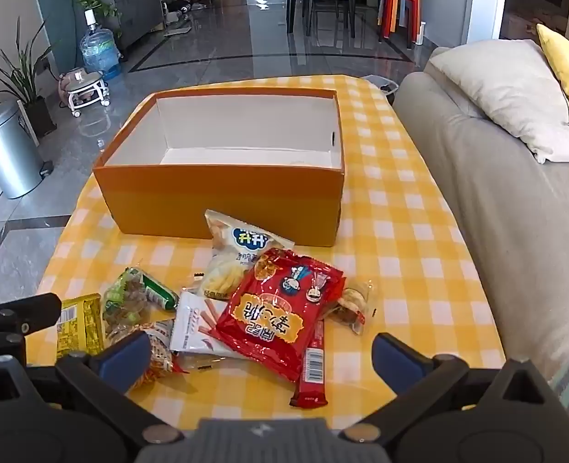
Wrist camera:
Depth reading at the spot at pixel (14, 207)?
1121 millimetres
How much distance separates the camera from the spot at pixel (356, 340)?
326 millimetres
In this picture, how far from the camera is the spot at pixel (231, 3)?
4066 millimetres
